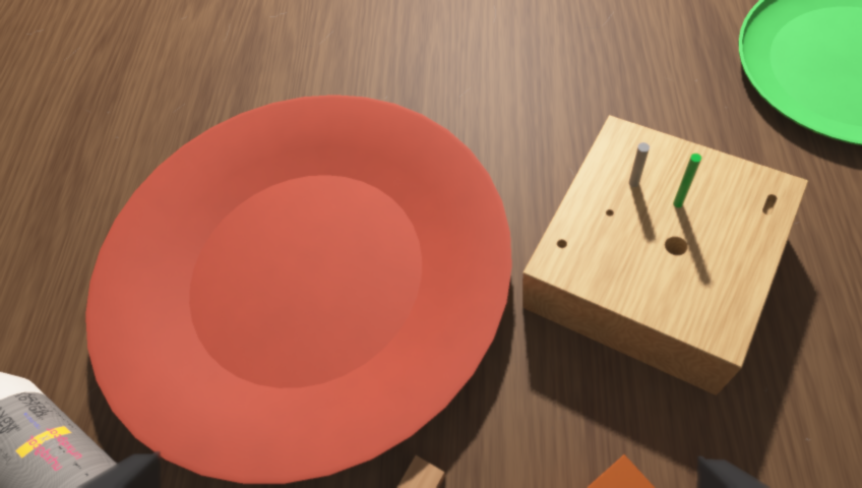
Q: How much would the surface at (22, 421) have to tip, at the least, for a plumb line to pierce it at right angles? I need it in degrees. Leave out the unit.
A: 35
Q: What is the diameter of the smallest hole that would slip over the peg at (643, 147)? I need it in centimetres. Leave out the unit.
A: 0.6
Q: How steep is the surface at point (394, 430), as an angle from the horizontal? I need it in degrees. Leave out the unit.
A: 22
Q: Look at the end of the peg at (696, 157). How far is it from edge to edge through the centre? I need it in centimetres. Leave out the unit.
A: 0.5
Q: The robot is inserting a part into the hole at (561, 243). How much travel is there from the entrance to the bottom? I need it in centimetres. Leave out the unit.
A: 0.8
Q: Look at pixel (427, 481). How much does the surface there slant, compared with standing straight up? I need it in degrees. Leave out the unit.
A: 90
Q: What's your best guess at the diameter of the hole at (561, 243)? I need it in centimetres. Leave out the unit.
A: 0.5
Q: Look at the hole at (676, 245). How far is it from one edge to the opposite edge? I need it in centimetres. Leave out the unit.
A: 1.1
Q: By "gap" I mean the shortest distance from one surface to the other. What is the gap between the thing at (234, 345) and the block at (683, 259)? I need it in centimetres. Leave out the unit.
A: 0.7
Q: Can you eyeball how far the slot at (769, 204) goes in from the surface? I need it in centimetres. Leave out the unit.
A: 0.5
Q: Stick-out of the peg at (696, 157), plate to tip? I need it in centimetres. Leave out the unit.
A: 3.9
